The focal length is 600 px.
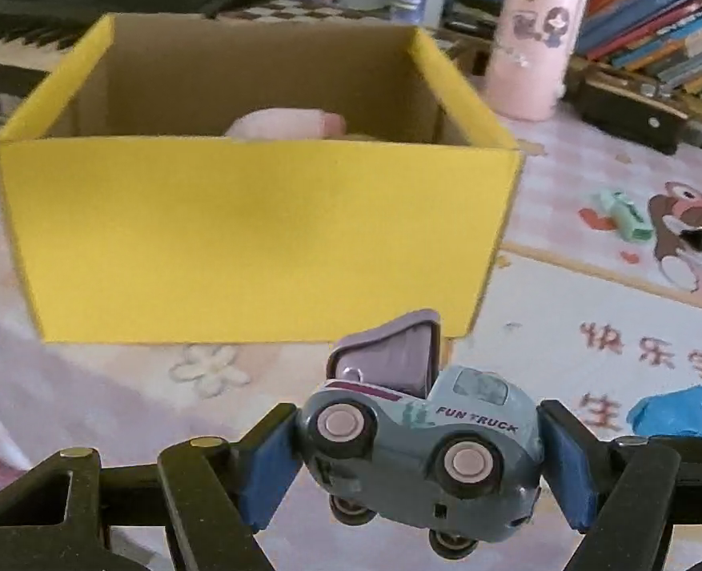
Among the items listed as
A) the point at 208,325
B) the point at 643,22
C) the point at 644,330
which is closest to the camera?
the point at 208,325

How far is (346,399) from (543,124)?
54.7 centimetres

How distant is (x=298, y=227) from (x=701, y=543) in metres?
0.240

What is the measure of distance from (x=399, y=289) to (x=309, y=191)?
2.90 inches

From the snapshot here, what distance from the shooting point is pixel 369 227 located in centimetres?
26.8

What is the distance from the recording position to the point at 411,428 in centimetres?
12.5

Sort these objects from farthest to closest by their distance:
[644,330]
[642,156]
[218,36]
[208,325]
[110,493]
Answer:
[642,156] → [218,36] → [644,330] → [208,325] → [110,493]

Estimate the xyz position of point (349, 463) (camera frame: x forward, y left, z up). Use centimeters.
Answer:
(12.6, 0.1, -3.8)

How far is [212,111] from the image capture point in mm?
432

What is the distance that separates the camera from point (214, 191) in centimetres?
24.6

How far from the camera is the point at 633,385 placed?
31.0 centimetres

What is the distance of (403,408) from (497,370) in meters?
0.196

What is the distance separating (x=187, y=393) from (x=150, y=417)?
2.4cm

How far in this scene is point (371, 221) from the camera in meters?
0.266

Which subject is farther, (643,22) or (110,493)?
(643,22)

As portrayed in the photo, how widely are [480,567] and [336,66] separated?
345 millimetres

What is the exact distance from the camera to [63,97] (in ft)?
0.955

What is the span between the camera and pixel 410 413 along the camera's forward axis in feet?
0.416

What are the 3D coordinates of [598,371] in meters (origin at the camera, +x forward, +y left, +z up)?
(0.316, -0.139, -0.050)

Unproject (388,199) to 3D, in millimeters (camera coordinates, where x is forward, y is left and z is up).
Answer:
(260, -16, 38)

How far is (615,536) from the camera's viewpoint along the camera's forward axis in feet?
0.216

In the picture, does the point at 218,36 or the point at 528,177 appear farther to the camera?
the point at 528,177
